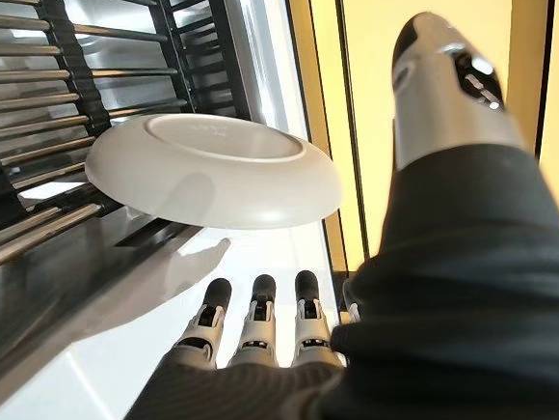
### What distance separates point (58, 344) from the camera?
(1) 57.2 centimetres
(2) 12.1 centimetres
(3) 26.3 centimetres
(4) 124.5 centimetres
(2) 12.1 centimetres

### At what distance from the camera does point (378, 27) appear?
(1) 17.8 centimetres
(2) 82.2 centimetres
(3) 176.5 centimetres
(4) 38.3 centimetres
(4) 38.3 centimetres

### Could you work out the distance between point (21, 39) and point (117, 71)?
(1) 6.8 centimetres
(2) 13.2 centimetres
(1) 6.8 centimetres

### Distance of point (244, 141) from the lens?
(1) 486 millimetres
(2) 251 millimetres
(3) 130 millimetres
(2) 251 millimetres

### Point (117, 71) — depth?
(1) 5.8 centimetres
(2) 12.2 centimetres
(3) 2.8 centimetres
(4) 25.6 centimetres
(4) 25.6 centimetres

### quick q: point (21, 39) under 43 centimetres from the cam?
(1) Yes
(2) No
(1) Yes

